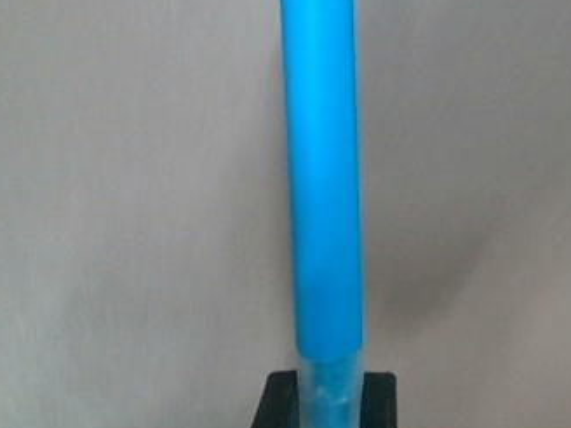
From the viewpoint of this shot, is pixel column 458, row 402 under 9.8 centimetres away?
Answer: no
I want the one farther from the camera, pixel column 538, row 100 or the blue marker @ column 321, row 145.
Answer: pixel column 538, row 100
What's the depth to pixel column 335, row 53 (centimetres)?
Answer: 12.2 centimetres
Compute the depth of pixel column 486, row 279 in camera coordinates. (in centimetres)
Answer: 19.6 centimetres
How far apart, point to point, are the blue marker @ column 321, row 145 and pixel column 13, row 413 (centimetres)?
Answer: 13.3 centimetres
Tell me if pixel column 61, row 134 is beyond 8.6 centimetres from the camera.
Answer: yes
